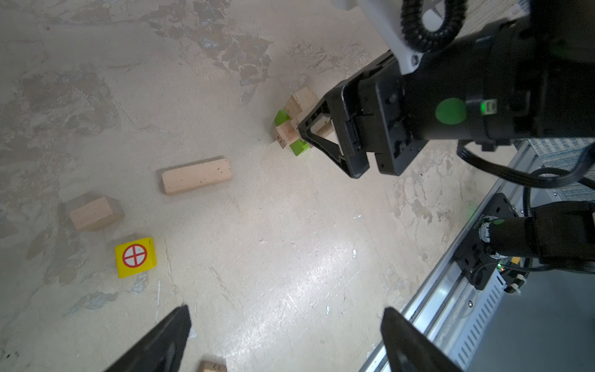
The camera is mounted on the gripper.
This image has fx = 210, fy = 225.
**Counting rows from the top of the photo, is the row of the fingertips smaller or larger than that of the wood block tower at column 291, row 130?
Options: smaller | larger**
larger

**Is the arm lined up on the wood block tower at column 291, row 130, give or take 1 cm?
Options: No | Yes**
No

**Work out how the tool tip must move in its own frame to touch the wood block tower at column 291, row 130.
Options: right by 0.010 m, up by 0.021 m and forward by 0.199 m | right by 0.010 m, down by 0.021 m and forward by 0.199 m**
right by 0.010 m, up by 0.021 m and forward by 0.199 m

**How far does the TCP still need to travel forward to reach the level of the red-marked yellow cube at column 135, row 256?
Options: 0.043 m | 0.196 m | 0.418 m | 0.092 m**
0.092 m

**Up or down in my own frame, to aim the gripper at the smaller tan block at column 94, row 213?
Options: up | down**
down

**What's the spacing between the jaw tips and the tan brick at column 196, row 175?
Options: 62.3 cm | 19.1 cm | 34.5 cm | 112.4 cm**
19.1 cm

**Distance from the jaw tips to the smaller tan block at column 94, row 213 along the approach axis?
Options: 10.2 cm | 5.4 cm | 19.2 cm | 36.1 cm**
10.2 cm

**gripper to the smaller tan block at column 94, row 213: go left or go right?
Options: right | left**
left

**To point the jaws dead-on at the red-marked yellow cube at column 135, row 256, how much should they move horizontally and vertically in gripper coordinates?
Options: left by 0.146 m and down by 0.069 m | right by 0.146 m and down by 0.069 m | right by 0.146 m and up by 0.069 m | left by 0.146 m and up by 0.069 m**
left by 0.146 m and down by 0.069 m

